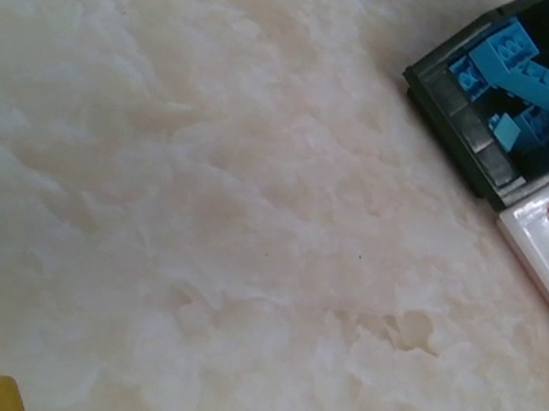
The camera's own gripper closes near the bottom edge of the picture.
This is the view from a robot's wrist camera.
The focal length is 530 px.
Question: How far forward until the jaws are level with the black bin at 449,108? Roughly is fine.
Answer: Still 30 centimetres.

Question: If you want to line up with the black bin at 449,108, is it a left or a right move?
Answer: The answer is right.

